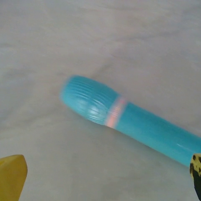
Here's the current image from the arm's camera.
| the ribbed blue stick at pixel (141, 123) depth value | 16.4 centimetres |
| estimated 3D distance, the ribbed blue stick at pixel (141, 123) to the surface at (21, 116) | 14.6 centimetres |
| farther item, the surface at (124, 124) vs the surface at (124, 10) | The surface at (124, 10) |
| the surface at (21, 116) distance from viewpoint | 20.8 centimetres |
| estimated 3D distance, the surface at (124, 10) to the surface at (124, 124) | 25.4 centimetres |
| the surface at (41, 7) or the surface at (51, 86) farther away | The surface at (41, 7) |
